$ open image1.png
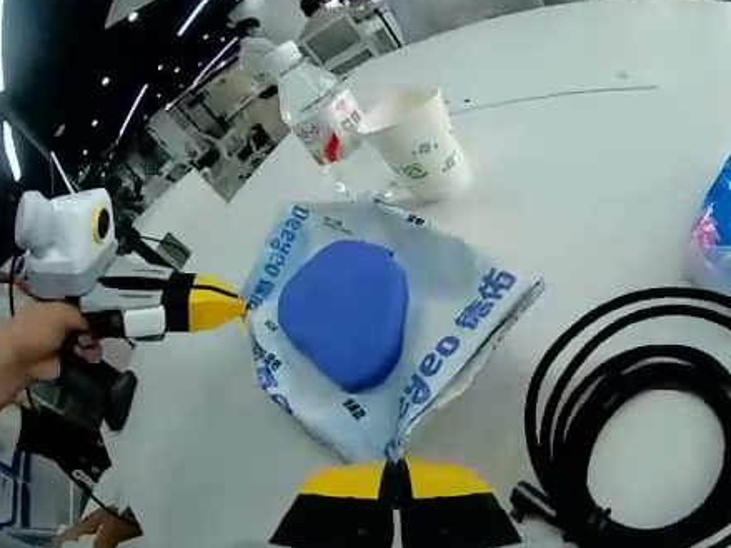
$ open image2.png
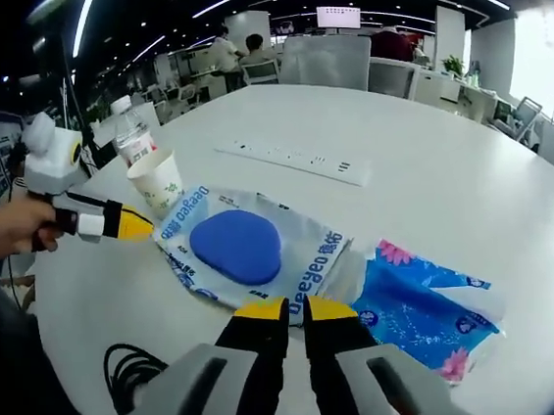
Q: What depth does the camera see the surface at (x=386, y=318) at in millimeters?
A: ~124 mm
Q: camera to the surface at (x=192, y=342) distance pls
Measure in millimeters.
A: ~151 mm
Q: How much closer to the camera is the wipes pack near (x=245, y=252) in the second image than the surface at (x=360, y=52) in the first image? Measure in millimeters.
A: 2218 mm
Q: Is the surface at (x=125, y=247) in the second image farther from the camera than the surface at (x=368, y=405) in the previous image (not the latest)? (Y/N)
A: Y
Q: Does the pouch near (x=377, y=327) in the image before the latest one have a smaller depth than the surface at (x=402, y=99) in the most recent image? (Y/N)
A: Y
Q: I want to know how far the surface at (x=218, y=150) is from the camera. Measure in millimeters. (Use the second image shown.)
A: ~409 mm
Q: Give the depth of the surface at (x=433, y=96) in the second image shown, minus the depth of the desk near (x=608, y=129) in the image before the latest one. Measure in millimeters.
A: 1465 mm
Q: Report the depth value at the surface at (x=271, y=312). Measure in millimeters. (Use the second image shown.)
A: ~91 mm
